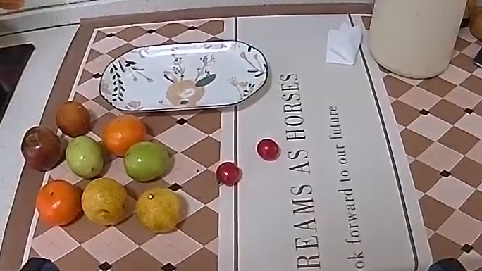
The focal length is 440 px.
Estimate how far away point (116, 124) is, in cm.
62.1
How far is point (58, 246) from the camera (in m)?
0.55
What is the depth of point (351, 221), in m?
0.56
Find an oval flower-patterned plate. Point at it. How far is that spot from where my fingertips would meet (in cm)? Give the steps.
Where the fingertips would meet: pixel (246, 257), depth ≈ 12.9 cm
Oval flower-patterned plate: pixel (184, 74), depth ≈ 73.9 cm
Ahead = object depth - fingertip depth = 73.9 - 12.9 = 61.0 cm
Right of the fingertips ≈ -10.1 cm
Down from the fingertips ≈ -14.3 cm
Straight-line distance = √(ahead² + right² + down²) = √(61.0² + (-10.1)² + (-14.3)²) = 63.5 cm
